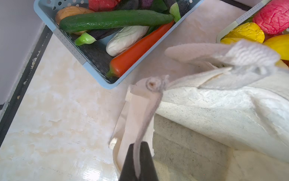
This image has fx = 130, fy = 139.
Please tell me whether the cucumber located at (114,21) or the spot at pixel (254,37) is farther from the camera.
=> The spot at pixel (254,37).
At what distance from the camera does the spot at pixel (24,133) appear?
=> 26.3 cm.
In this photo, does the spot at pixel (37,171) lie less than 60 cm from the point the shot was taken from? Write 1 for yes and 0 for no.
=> 1
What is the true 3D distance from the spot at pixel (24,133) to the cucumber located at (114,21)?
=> 29.5 cm.
